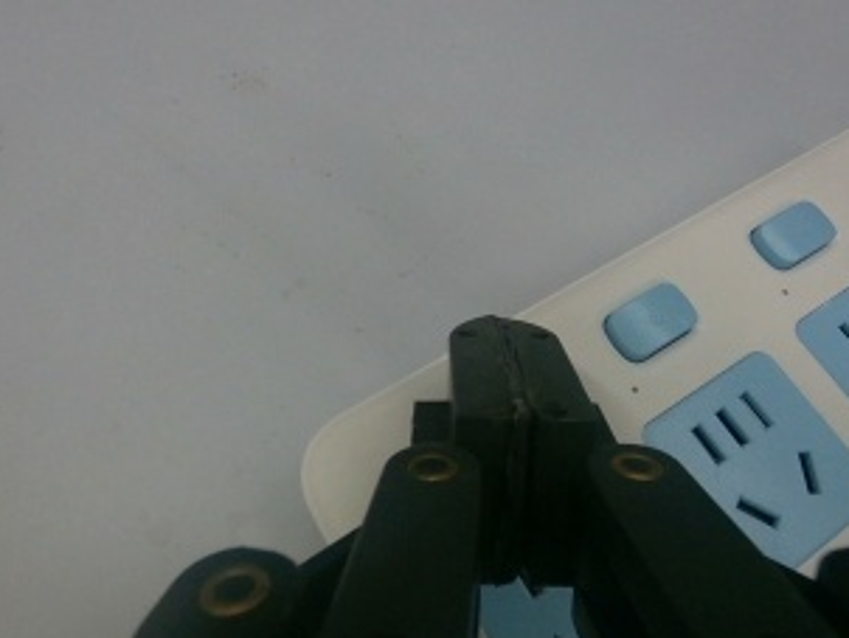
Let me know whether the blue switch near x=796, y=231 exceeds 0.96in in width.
No.
